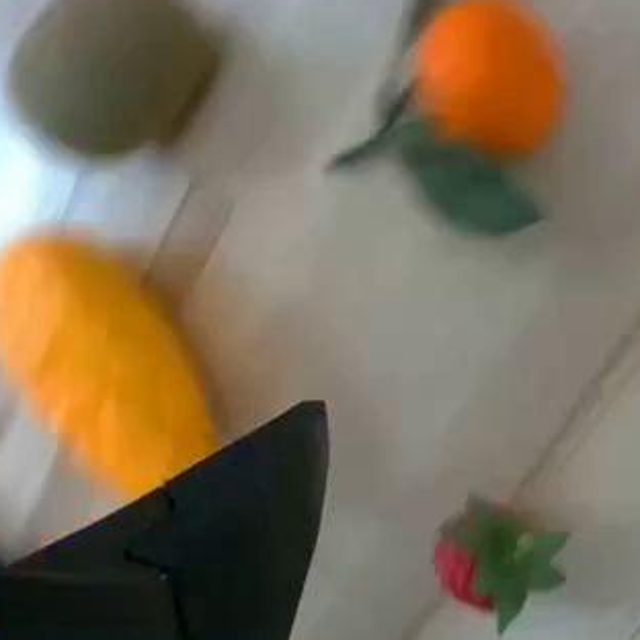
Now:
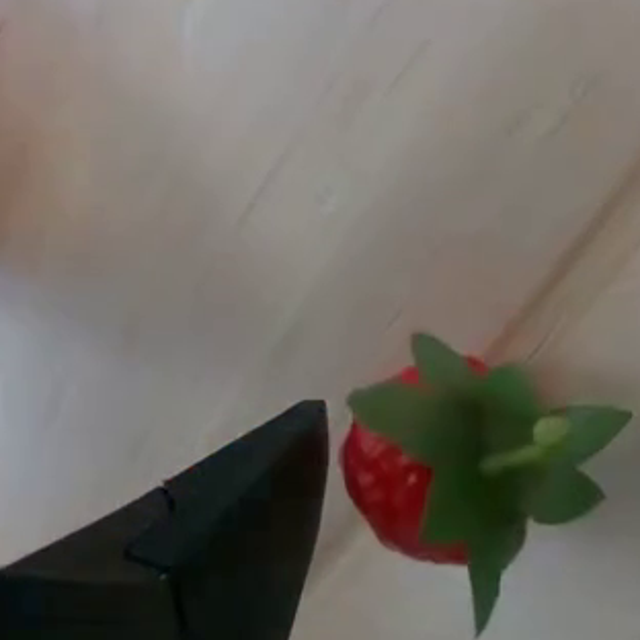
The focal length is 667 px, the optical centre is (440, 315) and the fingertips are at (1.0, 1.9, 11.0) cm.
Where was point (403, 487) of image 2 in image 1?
[464, 570]
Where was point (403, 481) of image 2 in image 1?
[463, 567]
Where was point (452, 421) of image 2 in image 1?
[486, 540]
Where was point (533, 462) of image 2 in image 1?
[522, 558]
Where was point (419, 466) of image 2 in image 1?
[471, 560]
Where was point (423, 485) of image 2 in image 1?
[472, 569]
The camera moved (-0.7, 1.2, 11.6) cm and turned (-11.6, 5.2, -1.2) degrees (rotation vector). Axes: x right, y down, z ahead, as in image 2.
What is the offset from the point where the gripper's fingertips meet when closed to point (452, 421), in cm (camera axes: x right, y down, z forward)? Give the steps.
Same point in image 1: (486, 540)
Lens distortion: small, but the point shifts too little to triangulate reliably
Depth: about 9.6 cm
Right of the camera = (x - centre x) * depth / focal length = (452 - 440) * 9.6 / 667 = 0.2 cm
Down from the camera = (y - centre y) * depth / focal length = (421 - 315) * 9.6 / 667 = 1.5 cm
From the fingertips = (right, down, depth) - fingertips = (0.2, 1.5, 9.6) - (1.0, 1.9, 11.0) = (-0.8, -0.4, -1.4) cm
Between the fingers? yes
